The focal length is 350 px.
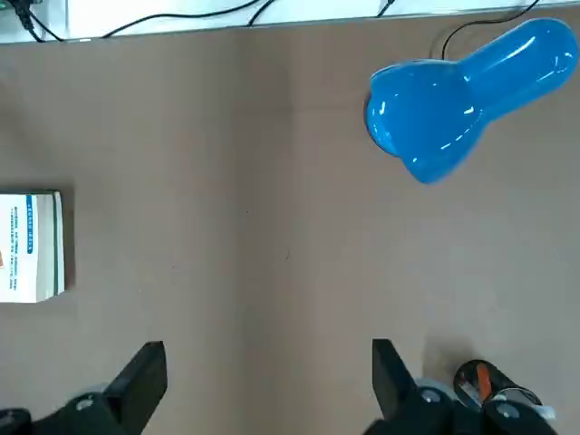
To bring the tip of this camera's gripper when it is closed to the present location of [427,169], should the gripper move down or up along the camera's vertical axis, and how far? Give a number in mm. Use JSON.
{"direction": "up", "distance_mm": 95}

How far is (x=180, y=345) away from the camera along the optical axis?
59.2 centimetres

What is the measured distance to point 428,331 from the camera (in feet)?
1.920

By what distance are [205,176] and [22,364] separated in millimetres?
452

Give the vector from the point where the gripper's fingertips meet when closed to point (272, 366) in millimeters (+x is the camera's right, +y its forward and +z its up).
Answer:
(-23, 435, -195)

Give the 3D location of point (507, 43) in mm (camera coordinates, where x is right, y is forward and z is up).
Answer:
(152, 244, 124)

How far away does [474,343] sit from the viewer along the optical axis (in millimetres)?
585

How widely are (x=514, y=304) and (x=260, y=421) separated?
0.471 metres

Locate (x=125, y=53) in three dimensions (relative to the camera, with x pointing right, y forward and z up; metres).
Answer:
(-0.274, 0.576, 0.274)

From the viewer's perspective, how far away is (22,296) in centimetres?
53.4

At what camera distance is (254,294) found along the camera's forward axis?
0.587 m

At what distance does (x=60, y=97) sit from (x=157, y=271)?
13.08 inches

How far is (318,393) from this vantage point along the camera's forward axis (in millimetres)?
591

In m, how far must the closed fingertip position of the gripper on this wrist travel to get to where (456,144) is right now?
0.215

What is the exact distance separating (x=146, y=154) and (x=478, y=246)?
0.572m

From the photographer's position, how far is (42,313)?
1.948ft

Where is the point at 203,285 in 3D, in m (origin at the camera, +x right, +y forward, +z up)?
(-0.147, 0.588, -0.112)

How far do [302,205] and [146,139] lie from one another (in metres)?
0.281

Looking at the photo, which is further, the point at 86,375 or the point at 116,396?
the point at 86,375

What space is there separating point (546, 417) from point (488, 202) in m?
0.315

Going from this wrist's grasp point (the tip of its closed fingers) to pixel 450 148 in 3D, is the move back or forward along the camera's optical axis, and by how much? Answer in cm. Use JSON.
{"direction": "forward", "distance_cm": 12.0}

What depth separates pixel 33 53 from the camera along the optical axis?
578mm

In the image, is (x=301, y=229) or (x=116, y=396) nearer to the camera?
(x=116, y=396)

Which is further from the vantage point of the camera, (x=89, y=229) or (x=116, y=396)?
(x=89, y=229)

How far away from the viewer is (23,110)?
0.582 metres
